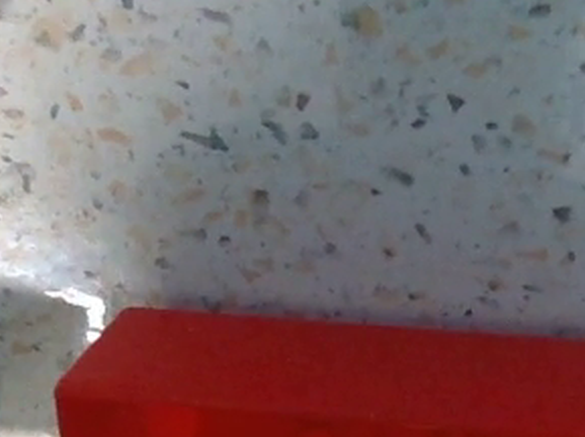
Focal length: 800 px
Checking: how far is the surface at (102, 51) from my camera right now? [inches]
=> about 3.6 in
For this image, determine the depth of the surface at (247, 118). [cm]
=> about 9.2 cm
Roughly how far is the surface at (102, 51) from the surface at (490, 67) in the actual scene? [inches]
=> about 1.7 in
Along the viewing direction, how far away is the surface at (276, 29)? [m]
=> about 0.088 m
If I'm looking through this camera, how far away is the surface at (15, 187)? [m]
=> about 0.100 m
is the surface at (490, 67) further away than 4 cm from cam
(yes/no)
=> yes
